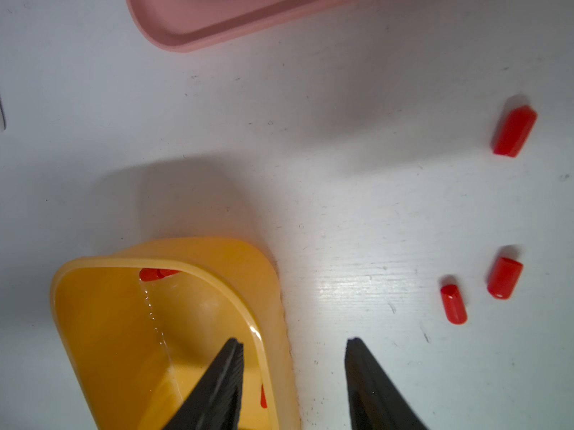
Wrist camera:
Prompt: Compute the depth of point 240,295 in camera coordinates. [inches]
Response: 5.1 inches.

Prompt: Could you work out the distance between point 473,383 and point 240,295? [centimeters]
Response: 17.9 centimeters.

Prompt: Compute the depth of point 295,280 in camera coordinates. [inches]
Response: 7.4 inches.

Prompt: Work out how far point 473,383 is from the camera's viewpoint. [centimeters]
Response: 17.2 centimeters.

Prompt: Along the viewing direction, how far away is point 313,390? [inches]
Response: 8.4 inches.

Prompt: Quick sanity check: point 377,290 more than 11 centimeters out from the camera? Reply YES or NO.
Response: YES.

